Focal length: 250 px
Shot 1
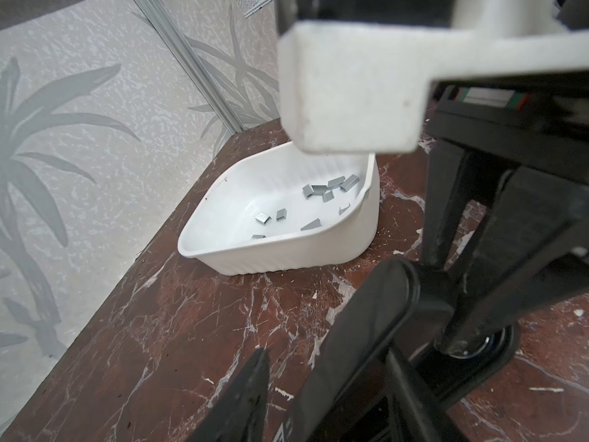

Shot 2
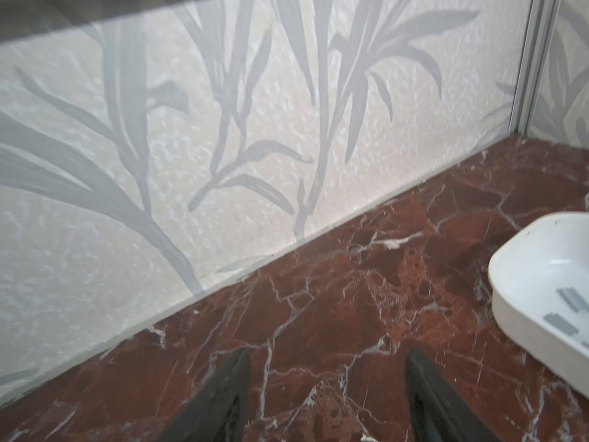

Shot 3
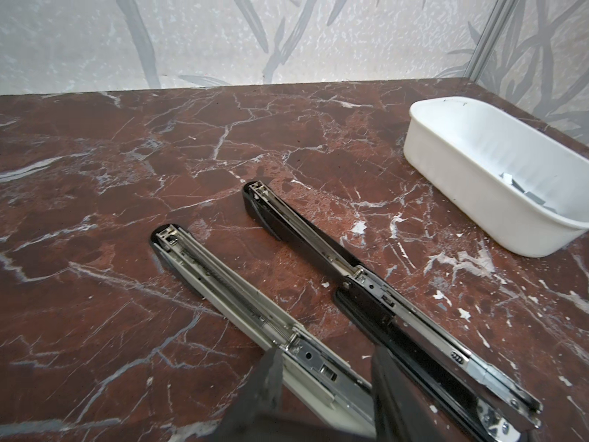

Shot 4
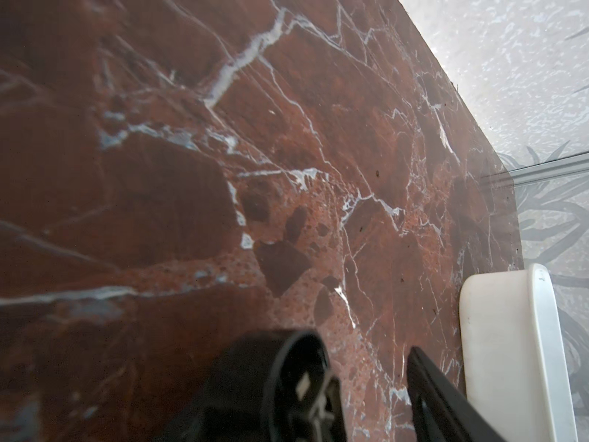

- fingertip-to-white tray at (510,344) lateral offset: right 15.9 cm
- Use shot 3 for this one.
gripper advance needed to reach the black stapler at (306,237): 13.1 cm
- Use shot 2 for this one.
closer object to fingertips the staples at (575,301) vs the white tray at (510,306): the white tray
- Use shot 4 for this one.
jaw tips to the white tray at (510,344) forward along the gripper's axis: 8.1 cm
